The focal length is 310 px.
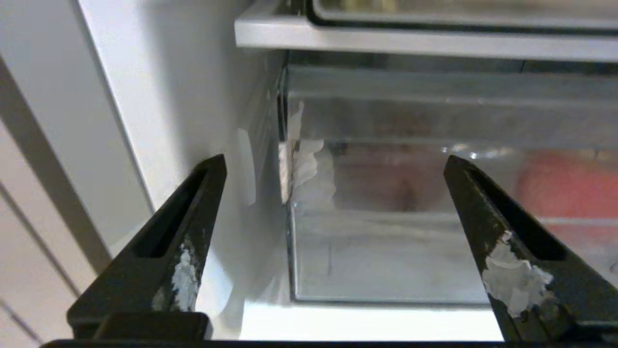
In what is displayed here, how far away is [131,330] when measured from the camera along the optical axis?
0.061 meters
